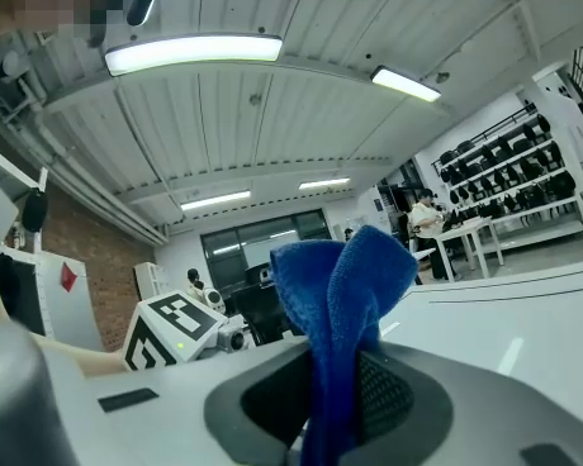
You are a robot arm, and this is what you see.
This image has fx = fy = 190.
In terms of distance to the camera, between the spot at 270,194 and the spot at 265,81 the larger belongs to the spot at 270,194.
Checking the spot at 401,321 against the spot at 246,128, the farther from the camera turns out to be the spot at 246,128.
Of the spot at 184,95 and the spot at 322,380, the lower depth value goes to the spot at 322,380.
The spot at 245,342 sits 0.18m from the camera.
In the real scene, the spot at 184,95 and the spot at 245,342 are separated by 2.32m, point to point.
The estimated distance from the spot at 401,321 to the spot at 270,194 is 4.35m.
